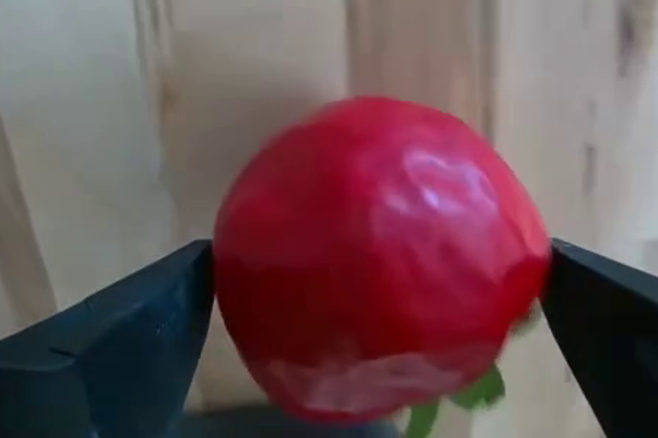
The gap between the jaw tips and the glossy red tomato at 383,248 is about 3 centimetres.
